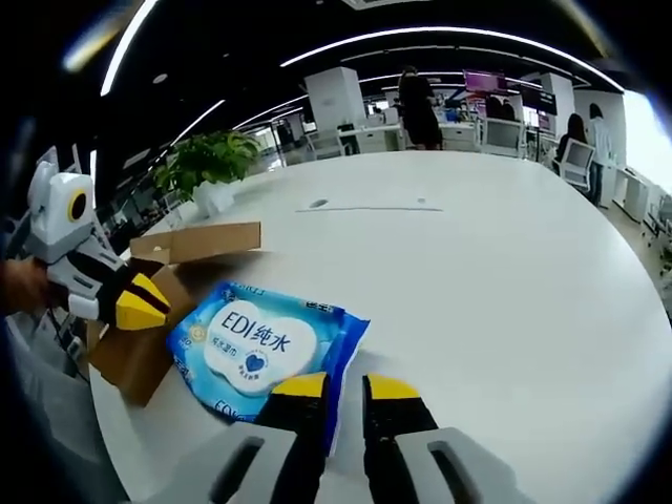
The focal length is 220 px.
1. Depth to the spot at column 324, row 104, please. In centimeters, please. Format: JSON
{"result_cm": 429.0}
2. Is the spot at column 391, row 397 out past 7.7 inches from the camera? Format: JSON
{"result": false}
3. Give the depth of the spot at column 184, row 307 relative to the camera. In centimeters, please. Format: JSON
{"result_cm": 21.0}
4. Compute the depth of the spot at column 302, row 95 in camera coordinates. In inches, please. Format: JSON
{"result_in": 177.5}
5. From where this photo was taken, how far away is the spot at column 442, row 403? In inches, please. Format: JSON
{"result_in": 4.8}
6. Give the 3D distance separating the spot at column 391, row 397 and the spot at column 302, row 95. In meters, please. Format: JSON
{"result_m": 6.612}
